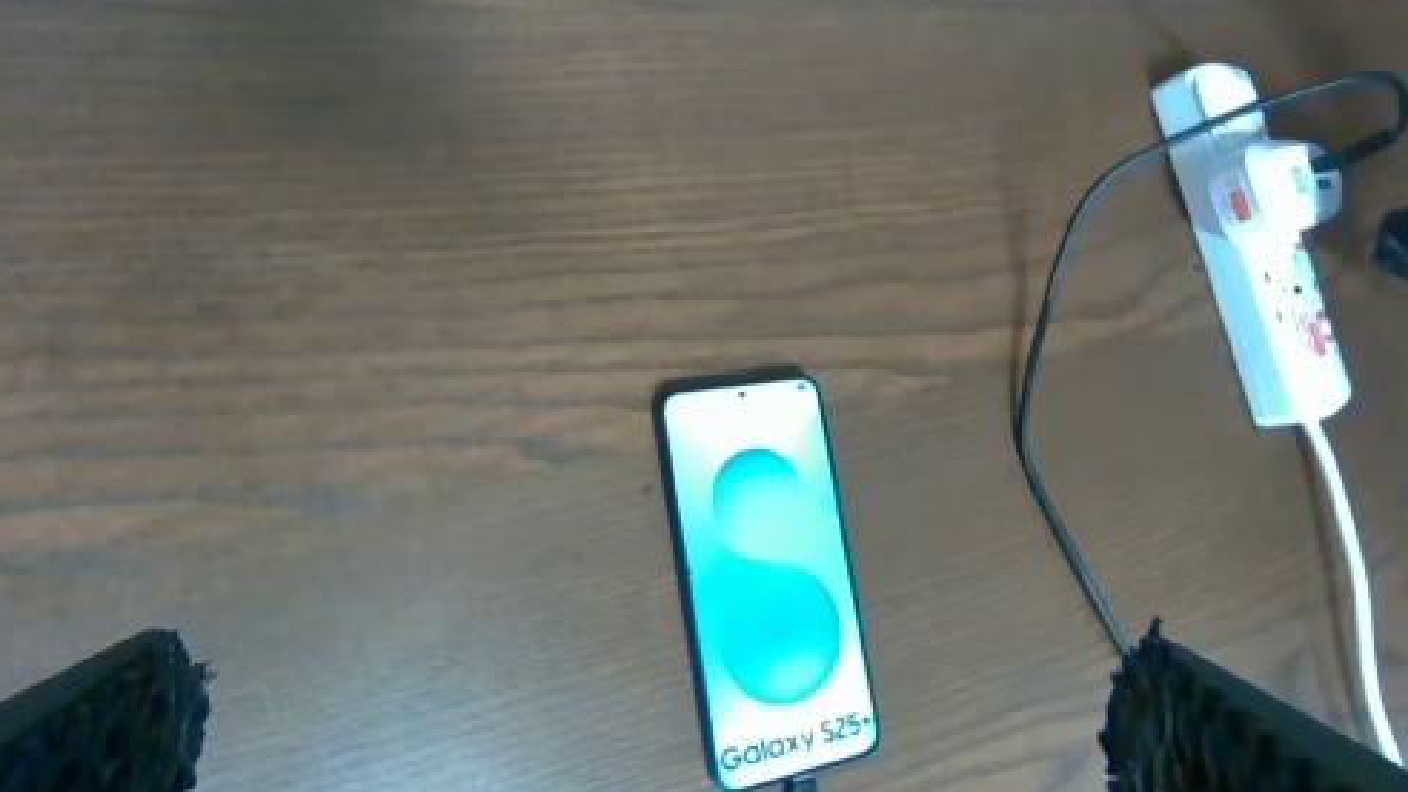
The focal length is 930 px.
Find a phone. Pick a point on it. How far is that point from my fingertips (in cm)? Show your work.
Where the fingertips would meet: pixel (653, 687), depth ≈ 9.5 cm
Phone: pixel (742, 424), depth ≈ 38.3 cm
Ahead = object depth − fingertip depth = 38.3 − 9.5 = 28.8 cm
Right of the fingertips ≈ 3.4 cm
Down from the fingertips ≈ -0.7 cm
Distance = √(ahead² + right² + down²) = √(28.8² + 3.4² + (-0.7)²) = 29.0 cm
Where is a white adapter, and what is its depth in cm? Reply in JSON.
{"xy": [1257, 195], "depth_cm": 47.3}
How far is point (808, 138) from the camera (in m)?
0.435
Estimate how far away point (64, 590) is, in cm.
29.0
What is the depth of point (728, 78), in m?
0.425
